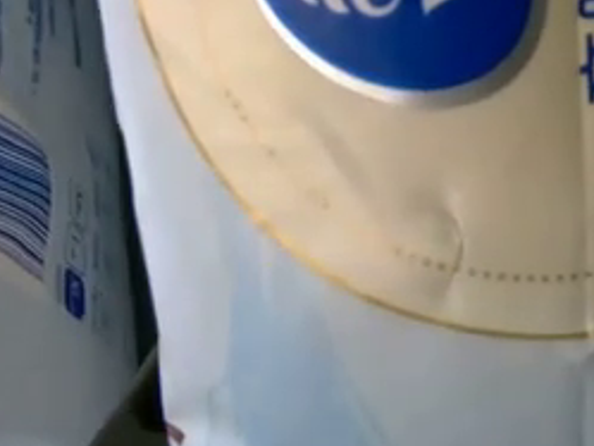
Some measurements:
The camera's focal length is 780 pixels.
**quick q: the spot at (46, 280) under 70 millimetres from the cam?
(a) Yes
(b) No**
b

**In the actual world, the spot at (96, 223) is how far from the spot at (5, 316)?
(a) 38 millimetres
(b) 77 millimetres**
a

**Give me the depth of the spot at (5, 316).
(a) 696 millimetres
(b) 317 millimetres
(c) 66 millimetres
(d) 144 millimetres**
d

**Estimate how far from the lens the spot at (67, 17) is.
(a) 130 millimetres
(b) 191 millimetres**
b

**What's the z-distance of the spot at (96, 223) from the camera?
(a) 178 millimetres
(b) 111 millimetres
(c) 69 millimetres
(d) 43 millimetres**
a

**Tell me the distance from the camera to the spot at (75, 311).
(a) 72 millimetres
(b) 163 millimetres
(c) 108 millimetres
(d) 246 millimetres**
b

